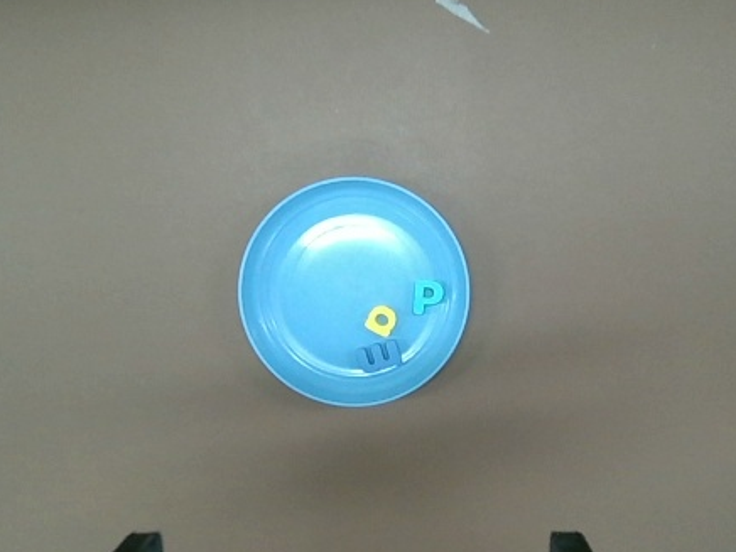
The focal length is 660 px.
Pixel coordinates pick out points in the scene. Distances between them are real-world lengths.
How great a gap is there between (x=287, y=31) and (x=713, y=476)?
1.818 feet

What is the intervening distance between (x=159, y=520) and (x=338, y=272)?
281 mm

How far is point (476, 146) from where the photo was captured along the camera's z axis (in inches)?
22.51

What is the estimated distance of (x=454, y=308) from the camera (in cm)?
56.6

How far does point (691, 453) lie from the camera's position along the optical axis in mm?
581

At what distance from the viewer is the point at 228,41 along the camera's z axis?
0.573 meters

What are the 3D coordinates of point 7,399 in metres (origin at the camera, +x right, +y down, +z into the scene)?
(-0.322, 0.111, 0.595)

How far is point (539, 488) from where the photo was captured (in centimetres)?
58.6

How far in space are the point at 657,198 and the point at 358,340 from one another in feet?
0.963

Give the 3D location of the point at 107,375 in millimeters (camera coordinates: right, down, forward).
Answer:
(-232, 89, 591)

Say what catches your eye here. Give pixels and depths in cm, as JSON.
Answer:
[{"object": "blue plate", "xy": [303, 277], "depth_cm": 57.8}]

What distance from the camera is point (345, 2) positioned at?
1.863 feet

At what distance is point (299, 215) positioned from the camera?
1.875ft

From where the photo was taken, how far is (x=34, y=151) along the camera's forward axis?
0.582m

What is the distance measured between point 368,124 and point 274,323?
7.55 inches
